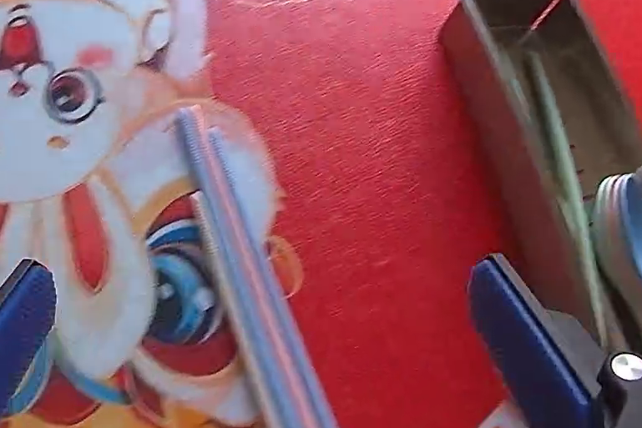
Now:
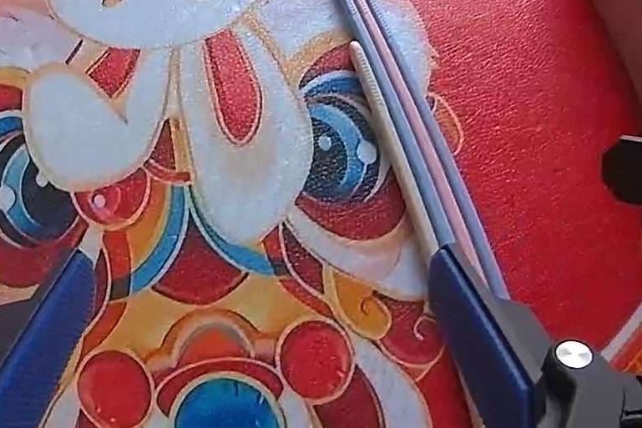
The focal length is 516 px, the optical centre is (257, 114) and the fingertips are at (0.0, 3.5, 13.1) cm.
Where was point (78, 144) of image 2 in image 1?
out of view
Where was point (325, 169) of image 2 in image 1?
[165, 315]
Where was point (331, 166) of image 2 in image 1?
[172, 311]
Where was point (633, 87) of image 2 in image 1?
[503, 201]
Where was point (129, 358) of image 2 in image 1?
out of view
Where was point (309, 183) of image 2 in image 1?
[151, 328]
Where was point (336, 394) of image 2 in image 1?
out of view
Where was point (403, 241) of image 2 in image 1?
[235, 377]
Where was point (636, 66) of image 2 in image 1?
[506, 181]
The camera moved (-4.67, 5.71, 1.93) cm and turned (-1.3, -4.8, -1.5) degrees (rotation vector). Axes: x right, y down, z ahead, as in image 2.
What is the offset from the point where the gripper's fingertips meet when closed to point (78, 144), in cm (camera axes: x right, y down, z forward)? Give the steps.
Same point in image 1: out of view, so can't triangulate
Estimated depth: about 17.7 cm
Right of the camera: about -6.4 cm
Down from the camera: about 1.1 cm
From the fingertips = (right, down, depth) - fingertips = (-6.4, 1.1, 17.7) - (0.0, 3.5, 13.1) = (-6.4, -2.4, 4.6) cm
Between the fingers? no
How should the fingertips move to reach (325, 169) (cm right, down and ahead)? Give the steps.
Same point in image 1: (165, 315)
Lens distortion: too large to triangulate
Estimated depth: about 18.2 cm
Right of the camera = (x - centre x) * depth / focal length = (325 - 257) * 18.2 / 516 = 2.4 cm
Down from the camera = (y - centre y) * depth / focal length = (169 - 114) * 18.2 / 516 = 1.9 cm
From the fingertips = (right, down, depth) - fingertips = (2.4, 1.9, 18.2) - (0.0, 3.5, 13.1) = (2.4, -1.6, 5.1) cm
Between the fingers? no
